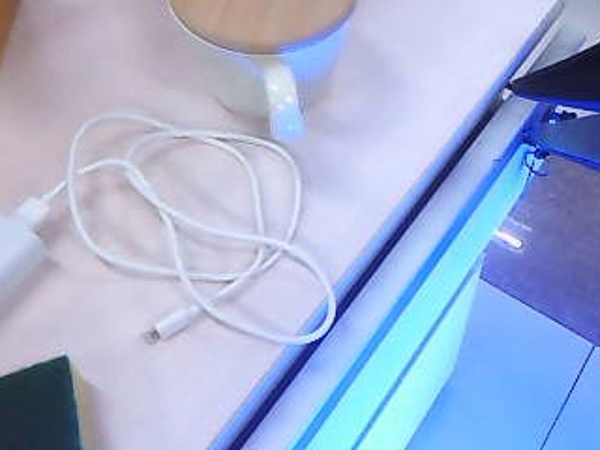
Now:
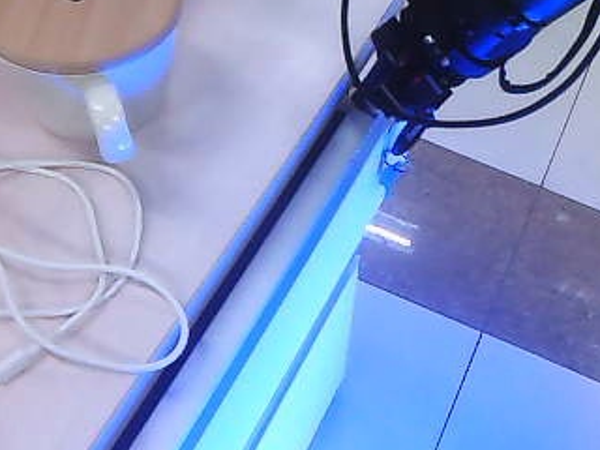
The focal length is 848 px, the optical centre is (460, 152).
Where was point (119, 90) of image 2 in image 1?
[293, 73]
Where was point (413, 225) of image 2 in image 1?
[530, 229]
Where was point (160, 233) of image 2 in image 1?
[315, 213]
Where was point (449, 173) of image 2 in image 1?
[575, 181]
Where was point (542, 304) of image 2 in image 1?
out of view
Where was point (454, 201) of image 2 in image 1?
[578, 209]
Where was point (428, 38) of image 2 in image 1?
moved
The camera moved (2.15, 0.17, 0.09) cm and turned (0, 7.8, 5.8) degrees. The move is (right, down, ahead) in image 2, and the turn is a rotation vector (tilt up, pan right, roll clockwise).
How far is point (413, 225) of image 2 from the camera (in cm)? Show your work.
Same point in image 1: (530, 229)
Lens distortion: small
Without the rotation = (530, 229) rotated by (0, -7.8, -5.8) degrees = (422, 227)
Shift in x = 422 - 413 = 9 px, too small to triangulate
Depth ≈ 138.7 cm
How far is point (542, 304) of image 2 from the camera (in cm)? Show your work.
Same point in image 1: out of view, so can't triangulate
Depth ≈ 133.7 cm
